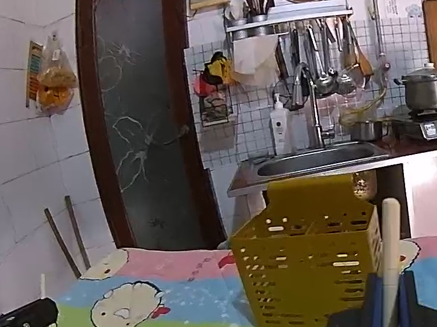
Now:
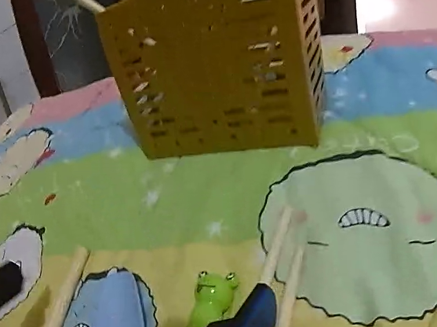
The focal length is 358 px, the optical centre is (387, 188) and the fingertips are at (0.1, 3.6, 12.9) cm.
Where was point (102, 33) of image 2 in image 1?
[234, 250]
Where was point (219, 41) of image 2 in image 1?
[321, 273]
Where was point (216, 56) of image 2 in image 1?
[318, 282]
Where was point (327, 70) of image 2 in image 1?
[387, 275]
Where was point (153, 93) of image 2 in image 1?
[272, 297]
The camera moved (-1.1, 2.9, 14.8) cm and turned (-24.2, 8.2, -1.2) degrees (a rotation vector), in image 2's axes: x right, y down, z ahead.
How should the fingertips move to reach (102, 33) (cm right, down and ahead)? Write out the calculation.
Match in image 1: (234, 250)
Lens distortion: too large to triangulate
Depth ≈ 17.4 cm
Right of the camera ≈ -20.1 cm
Down from the camera ≈ -10.9 cm
Offset = (right, down, depth) - fingertips = (-20.1, -10.9, 17.4) - (0.1, 3.6, 12.9) = (-20.2, -14.5, 4.5) cm
If I closed now, would that point be between the fingertips? no
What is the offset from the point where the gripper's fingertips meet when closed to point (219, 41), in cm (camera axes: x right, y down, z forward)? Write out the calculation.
Match in image 1: (321, 273)
Lens distortion: too large to triangulate
Depth ≈ 19.3 cm
Right of the camera ≈ -10.6 cm
Down from the camera ≈ -9.2 cm
Offset = (right, down, depth) - fingertips = (-10.6, -9.2, 19.3) - (0.1, 3.6, 12.9) = (-10.7, -12.8, 6.4) cm
If I closed now, would that point be between the fingertips? no
